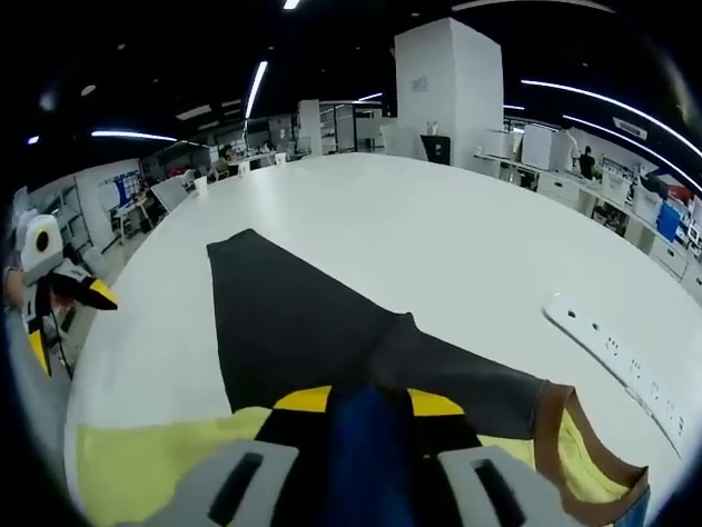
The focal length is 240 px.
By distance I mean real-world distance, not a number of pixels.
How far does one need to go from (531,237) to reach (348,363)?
1.195ft

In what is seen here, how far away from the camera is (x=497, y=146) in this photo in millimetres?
1700

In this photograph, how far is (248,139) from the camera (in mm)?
5016

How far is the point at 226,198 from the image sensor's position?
2.157 feet

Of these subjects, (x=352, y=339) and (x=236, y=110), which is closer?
(x=352, y=339)

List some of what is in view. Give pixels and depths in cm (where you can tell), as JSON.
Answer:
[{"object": "white table", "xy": [441, 241], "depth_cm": 30.1}, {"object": "white power strip", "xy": [619, 353]}]

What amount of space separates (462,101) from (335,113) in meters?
3.988

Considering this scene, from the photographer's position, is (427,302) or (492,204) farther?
(492,204)

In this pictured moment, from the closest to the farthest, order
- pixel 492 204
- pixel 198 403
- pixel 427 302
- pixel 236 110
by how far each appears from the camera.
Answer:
pixel 198 403 < pixel 427 302 < pixel 492 204 < pixel 236 110

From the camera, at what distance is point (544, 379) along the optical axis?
0.358 ft

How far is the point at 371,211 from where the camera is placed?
1.346 ft

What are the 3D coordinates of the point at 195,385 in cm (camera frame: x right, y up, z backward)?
(-12.4, -9.2, -13.5)

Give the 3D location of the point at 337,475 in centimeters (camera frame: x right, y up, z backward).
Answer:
(-0.8, -9.4, -7.3)

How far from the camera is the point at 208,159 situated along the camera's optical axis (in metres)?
4.940

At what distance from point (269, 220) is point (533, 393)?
0.446m

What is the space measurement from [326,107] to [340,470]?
20.356 ft

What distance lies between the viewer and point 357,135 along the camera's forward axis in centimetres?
517.2

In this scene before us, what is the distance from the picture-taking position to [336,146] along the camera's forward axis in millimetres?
5332
